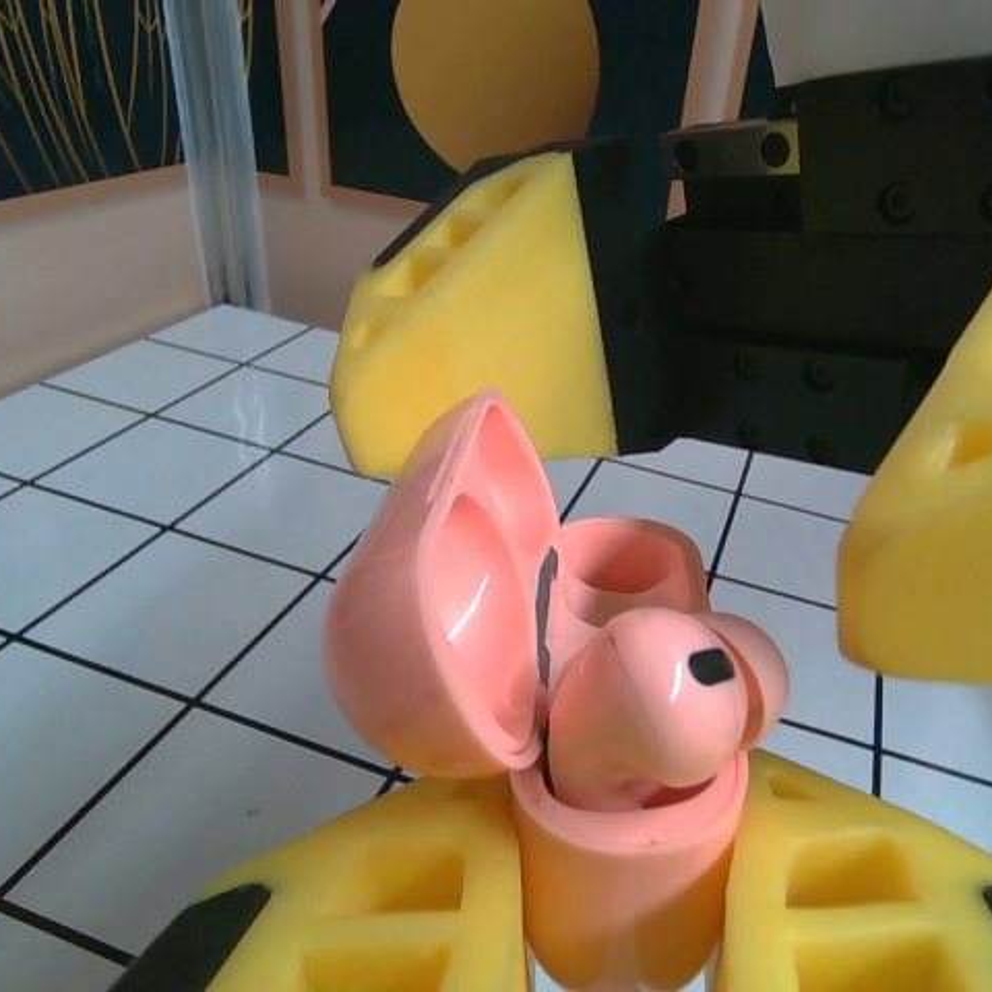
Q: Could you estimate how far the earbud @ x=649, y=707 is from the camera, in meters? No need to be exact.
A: 0.06 meters.
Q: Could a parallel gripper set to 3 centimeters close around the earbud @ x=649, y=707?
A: Yes.
